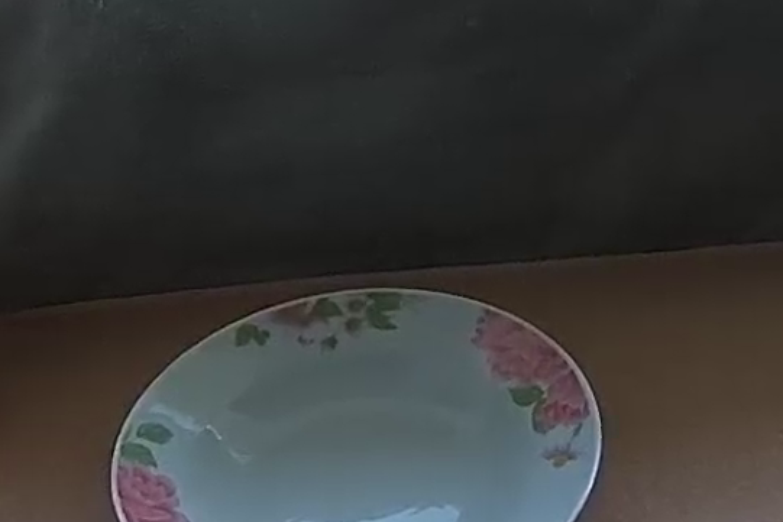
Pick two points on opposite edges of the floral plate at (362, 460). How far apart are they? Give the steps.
Actual size ≈ 17.6 cm
Edges: (112, 486), (598, 438)
Size in pixels = sqrt((598 - 112)^2 + (486 - 438)^2) = 488 px
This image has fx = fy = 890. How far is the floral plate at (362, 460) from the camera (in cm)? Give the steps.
Distance = focal length * actual size / size in pixels = 890 * 17.6 / 488 = 32.1 cm
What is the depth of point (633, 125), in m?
0.382
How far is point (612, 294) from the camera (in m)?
0.406
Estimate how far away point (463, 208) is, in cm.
41.4
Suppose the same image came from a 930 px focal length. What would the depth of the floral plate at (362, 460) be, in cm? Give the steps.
Distance = focal length * actual size / size in pixels = 930 * 17.6 / 488 = 33.5 cm
